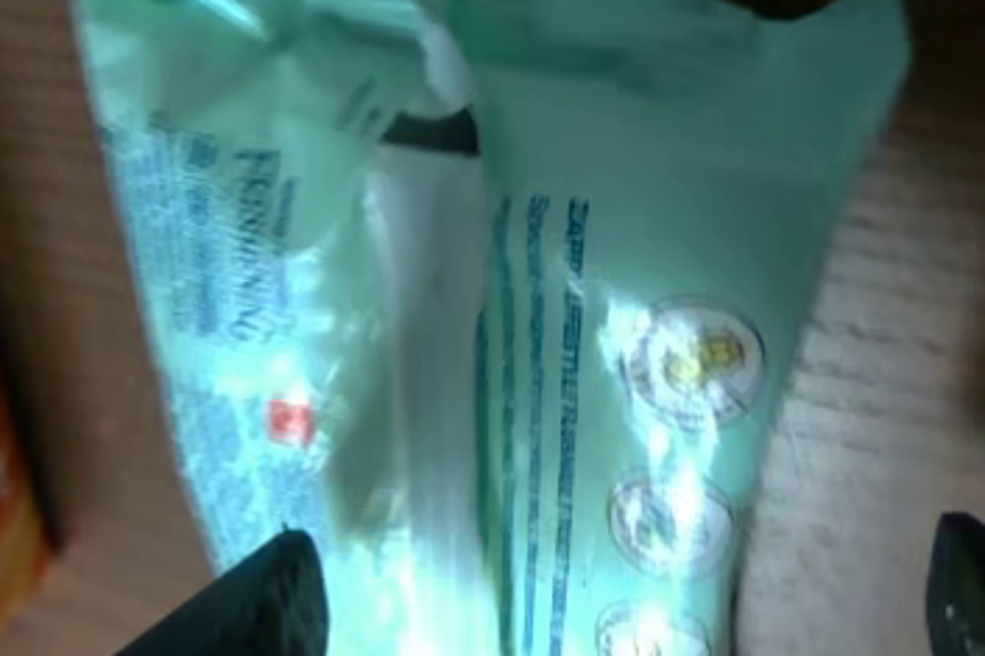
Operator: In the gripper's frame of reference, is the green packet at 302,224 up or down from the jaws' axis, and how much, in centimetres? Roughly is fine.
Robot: Move 4 centimetres up.
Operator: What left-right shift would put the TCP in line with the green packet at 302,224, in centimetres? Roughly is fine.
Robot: Estimate: 3 centimetres left.
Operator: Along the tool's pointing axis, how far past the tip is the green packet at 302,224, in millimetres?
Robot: Estimated 7 millimetres.
